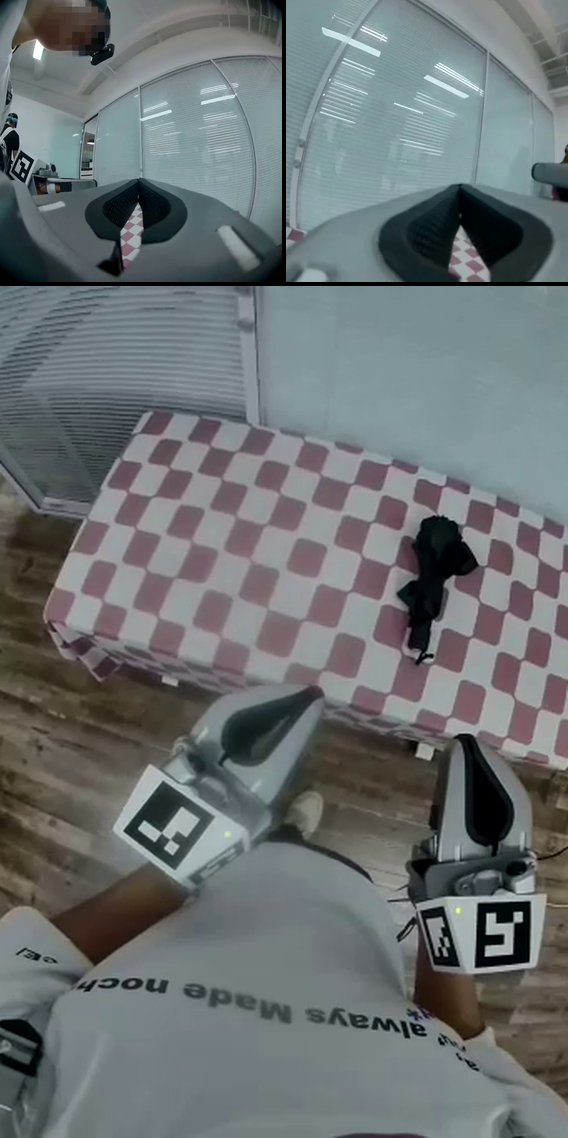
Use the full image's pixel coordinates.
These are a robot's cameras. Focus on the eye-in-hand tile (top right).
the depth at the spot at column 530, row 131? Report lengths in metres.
1.687 m
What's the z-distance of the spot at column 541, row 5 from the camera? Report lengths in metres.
1.119 m
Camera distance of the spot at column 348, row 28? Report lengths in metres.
0.718 m
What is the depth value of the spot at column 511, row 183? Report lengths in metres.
1.433 m
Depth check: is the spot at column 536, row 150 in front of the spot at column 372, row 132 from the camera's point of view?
nope
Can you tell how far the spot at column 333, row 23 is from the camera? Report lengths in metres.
0.669 m
